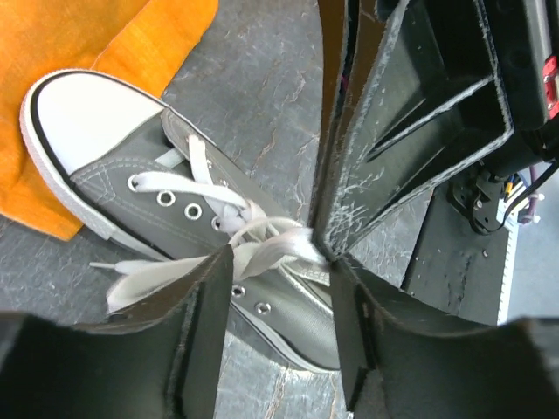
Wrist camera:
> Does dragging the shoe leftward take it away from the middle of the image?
Yes.
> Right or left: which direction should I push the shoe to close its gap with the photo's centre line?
Right.
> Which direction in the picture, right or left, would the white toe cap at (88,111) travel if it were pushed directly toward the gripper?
Right.
